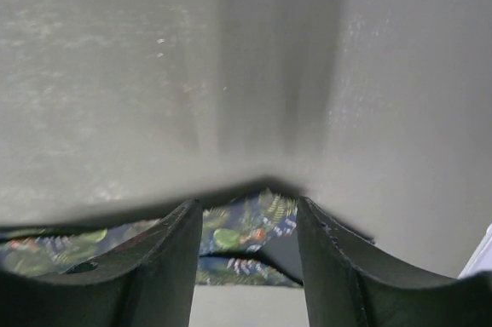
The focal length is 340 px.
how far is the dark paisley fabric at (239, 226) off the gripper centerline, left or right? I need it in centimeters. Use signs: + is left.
0.7

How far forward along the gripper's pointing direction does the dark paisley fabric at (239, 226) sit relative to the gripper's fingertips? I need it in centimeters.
1.8

